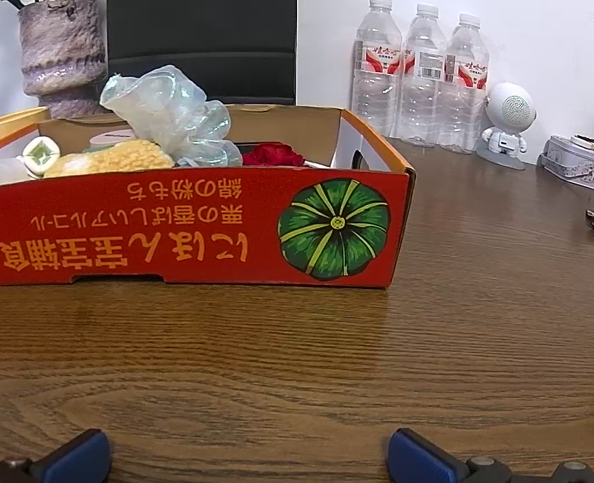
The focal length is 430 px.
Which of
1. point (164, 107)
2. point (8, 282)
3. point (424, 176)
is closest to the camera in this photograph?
point (8, 282)

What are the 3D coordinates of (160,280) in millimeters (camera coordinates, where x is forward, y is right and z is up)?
(245, -81, -22)

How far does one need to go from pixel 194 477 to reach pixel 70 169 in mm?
232

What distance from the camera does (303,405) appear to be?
0.167 m

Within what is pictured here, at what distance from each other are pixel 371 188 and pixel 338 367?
0.301 ft

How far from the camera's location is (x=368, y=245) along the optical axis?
0.235 m

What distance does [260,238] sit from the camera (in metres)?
0.230

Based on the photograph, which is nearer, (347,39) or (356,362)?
(356,362)

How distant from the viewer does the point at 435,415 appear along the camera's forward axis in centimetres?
16.6

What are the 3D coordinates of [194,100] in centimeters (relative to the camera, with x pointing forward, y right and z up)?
(30.0, -7.2, 10.7)

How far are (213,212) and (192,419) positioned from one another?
10.7 centimetres

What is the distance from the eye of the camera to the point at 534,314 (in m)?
0.244

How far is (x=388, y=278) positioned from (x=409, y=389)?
80 millimetres

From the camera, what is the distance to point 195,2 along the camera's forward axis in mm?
491

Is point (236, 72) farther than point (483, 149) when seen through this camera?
No

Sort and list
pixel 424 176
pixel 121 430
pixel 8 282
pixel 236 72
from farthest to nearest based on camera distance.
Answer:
pixel 236 72 → pixel 424 176 → pixel 8 282 → pixel 121 430

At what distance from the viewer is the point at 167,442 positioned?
14.4 centimetres

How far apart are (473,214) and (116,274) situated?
0.319 m

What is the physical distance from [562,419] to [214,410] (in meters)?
0.165

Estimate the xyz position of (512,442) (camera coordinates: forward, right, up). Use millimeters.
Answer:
(153, 96, -80)

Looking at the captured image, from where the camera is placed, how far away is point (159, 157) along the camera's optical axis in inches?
11.91

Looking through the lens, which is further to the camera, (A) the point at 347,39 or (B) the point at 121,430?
(A) the point at 347,39

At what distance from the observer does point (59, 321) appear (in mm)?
205
